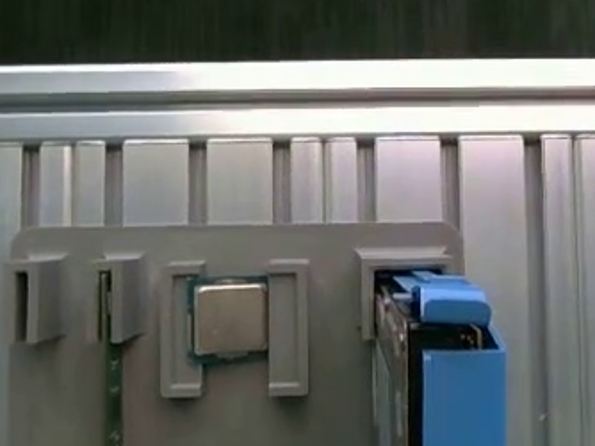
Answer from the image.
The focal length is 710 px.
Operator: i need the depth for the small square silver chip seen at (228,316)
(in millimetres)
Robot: Approx. 310 millimetres.
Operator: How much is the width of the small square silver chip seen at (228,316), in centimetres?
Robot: Approx. 3.2 centimetres.
